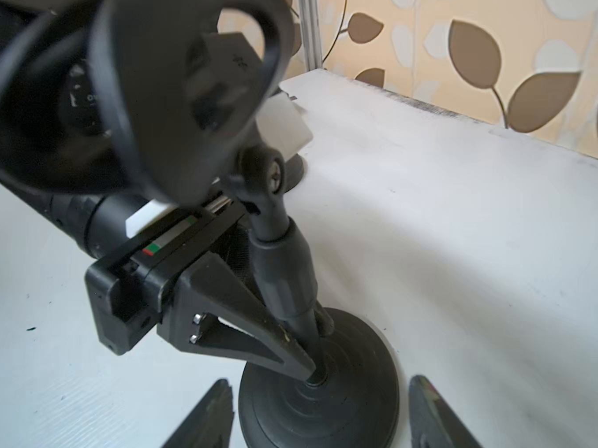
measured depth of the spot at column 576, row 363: 7.8 inches.
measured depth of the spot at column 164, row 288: 5.3 inches.
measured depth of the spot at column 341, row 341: 8.8 inches.
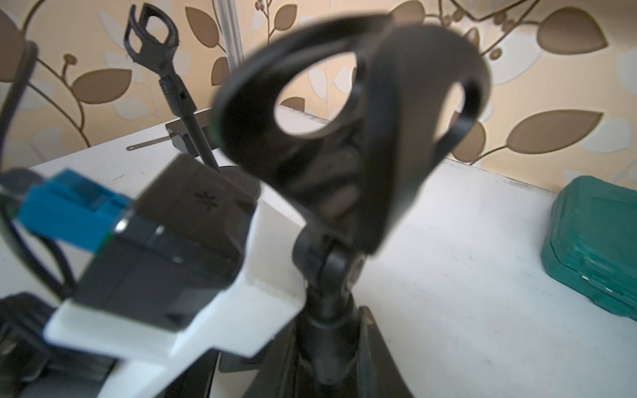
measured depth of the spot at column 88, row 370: 3.2 inches.
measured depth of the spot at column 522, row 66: 14.2 inches.
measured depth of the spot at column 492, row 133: 16.8 inches.
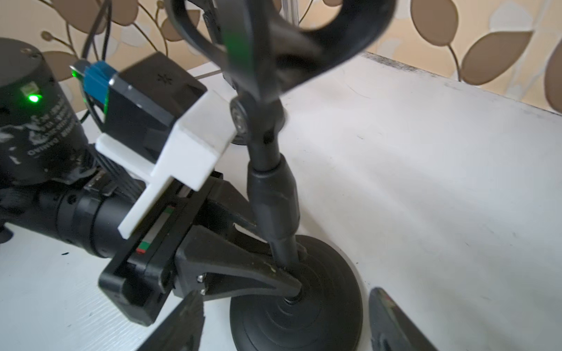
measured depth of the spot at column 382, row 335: 3.3 inches.
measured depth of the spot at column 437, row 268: 8.5 inches.
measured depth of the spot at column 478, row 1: 14.0 inches.
